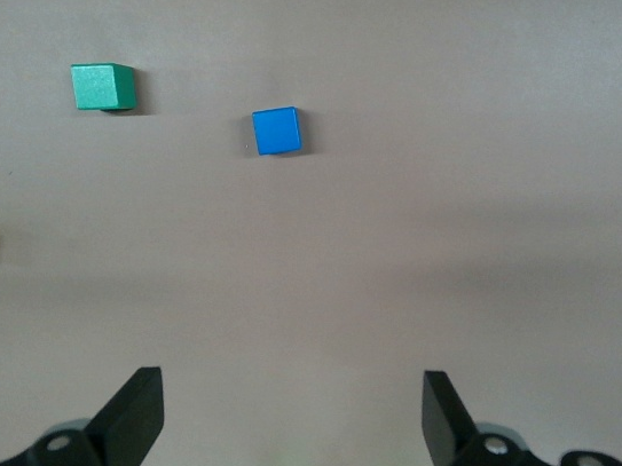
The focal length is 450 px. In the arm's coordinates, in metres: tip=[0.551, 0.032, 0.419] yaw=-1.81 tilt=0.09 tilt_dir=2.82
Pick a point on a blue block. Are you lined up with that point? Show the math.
Blue block: pixel (274, 125)
Where the gripper would land: (318, 198)
Gap right in the picture ≈ -0.047 m
Gap up in the picture ≈ 0.093 m
Picture right, in the arm's axes = (cos(yaw), sin(yaw)) = (cos(-1.81), sin(-1.81)) = (-0.237, -0.972)
Picture up, in the arm's axes = (-sin(yaw), cos(yaw)) = (0.972, -0.237)
Move = gap right × picture right + gap up × picture up = -0.047 × (-0.237, -0.972) + 0.093 × (0.972, -0.237) = (0.102, 0.024) m
Goal = tip + move = (0.551, 0.032) + (0.102, 0.024) = (0.653, 0.056) m
Distance to move = √(0.102² + 0.024²) = 0.105 m
Lined up (within 0.02 m)? 0.105 ≥ 0.02, so no
